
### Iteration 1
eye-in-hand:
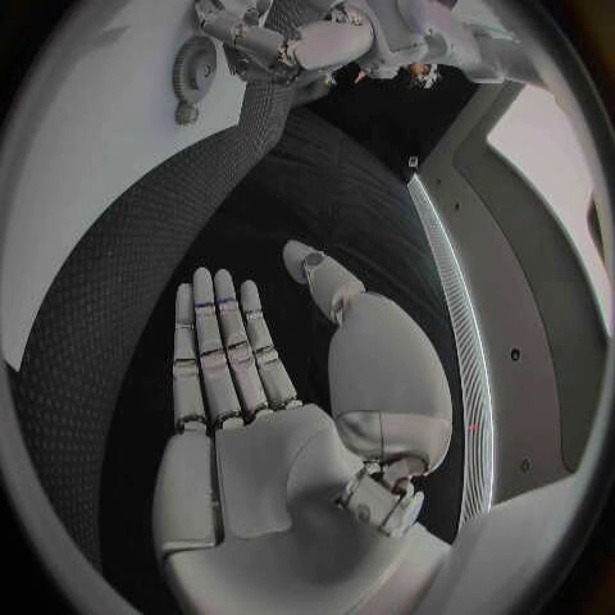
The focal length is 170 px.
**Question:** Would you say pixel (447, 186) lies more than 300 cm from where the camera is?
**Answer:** No.

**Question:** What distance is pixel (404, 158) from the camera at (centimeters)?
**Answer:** 201 cm.

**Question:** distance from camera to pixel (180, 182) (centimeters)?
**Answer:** 17 cm.


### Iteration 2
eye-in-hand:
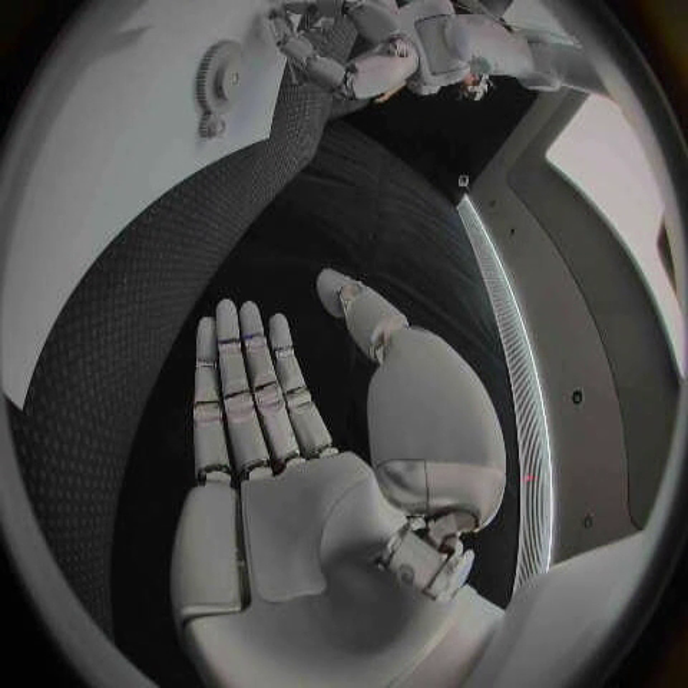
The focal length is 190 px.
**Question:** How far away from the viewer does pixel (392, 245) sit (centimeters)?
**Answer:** 107 cm.

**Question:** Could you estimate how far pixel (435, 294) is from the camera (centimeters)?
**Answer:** 107 cm.

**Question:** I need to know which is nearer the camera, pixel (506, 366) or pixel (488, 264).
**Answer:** Pixel (506, 366).


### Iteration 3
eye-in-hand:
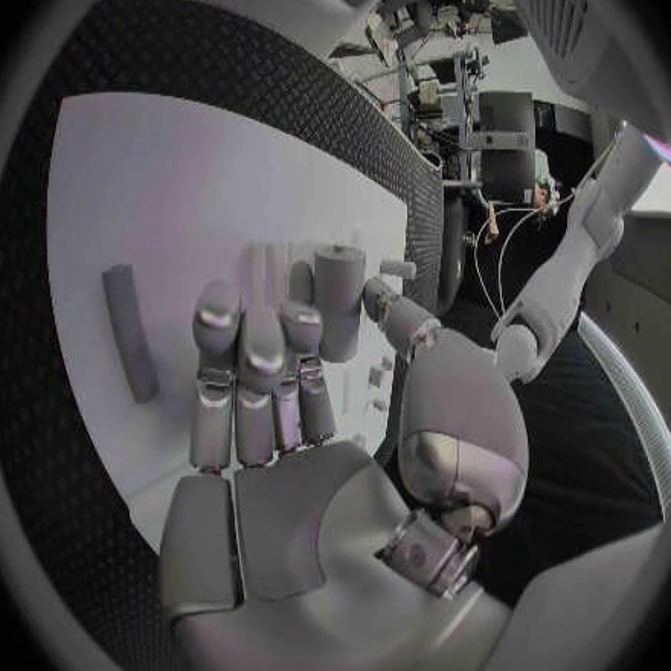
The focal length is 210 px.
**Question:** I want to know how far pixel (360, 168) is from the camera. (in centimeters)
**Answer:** 19 cm.

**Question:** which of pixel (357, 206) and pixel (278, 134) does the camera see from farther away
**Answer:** Pixel (357, 206).


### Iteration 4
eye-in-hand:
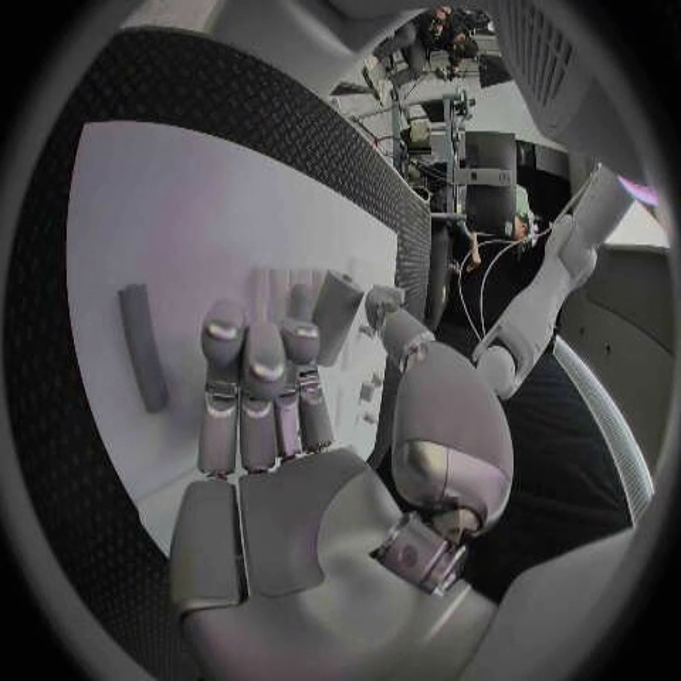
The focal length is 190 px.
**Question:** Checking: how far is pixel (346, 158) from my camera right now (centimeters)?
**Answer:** 18 cm.

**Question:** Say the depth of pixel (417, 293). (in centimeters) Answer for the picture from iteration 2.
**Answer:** 99 cm.


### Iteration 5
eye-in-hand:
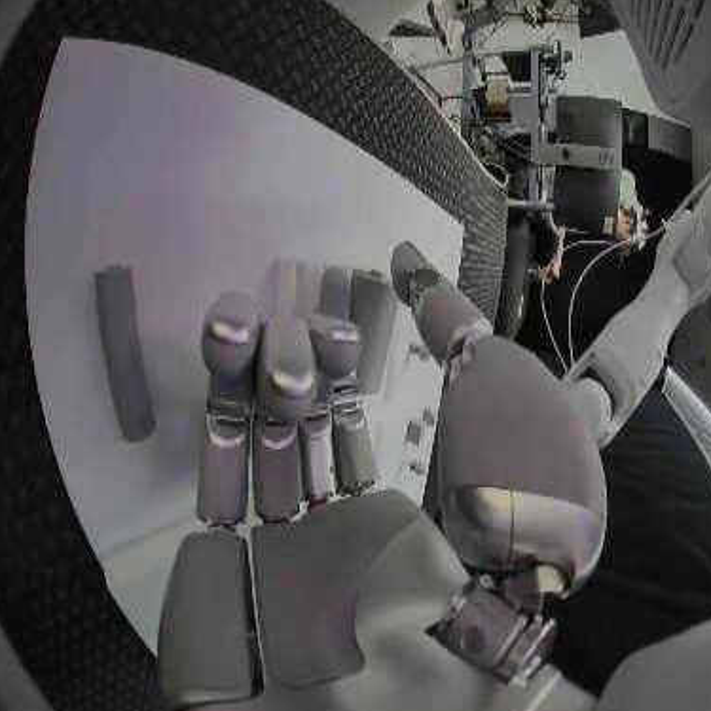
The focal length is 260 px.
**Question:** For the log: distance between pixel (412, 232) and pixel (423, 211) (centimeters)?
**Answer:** 3 cm.

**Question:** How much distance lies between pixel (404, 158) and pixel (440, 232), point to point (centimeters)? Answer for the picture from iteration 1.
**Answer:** 121 cm.

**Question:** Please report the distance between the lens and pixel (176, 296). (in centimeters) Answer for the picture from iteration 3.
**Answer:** 9 cm.

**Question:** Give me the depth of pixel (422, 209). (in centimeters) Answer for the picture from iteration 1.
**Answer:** 189 cm.

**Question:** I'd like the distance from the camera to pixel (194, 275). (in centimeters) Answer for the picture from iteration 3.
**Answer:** 9 cm.

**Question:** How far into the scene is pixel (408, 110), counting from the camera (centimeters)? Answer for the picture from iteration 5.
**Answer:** 18 cm.

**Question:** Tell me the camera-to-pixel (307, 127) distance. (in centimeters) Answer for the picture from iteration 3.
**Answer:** 13 cm.

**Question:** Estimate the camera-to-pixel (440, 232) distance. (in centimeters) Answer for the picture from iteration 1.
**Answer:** 156 cm.

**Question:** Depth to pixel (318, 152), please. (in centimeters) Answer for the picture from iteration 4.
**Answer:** 15 cm.

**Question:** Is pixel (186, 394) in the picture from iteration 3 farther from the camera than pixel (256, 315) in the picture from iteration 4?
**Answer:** No.

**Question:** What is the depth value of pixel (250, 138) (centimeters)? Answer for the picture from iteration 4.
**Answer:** 10 cm.

